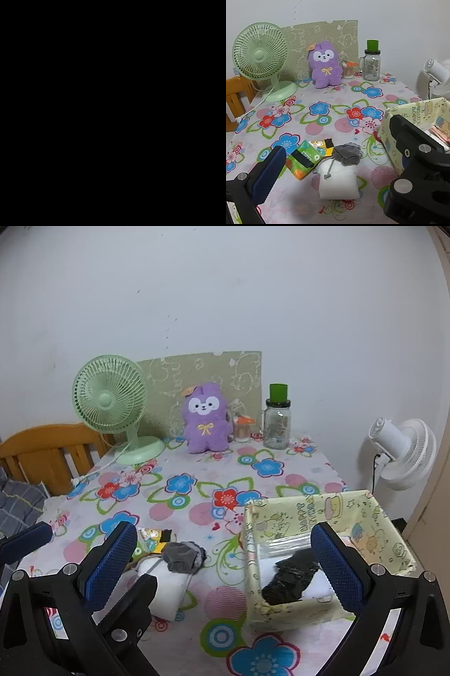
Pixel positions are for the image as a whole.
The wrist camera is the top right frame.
Quick one: depth of the green fan seen at <262, 55>? I need it in centimetres.
It's roughly 39 cm from the lens.

Do you know how wide the purple plush toy seen at <325, 64> is? I need it in centimetres.
About 13 cm, judging by the image.

Width of the crumpled gray sock seen at <347, 153> please. I need it in centimetres.
Around 6 cm, I'd say.

The floral tablecloth seen at <319, 112> and the purple plush toy seen at <325, 64>: which one is nearer to the camera?
The floral tablecloth.

In this picture, how far from the camera is the crumpled gray sock seen at <347, 153>? I need it in centimetres.
The crumpled gray sock seen at <347, 153> sits about 26 cm away.

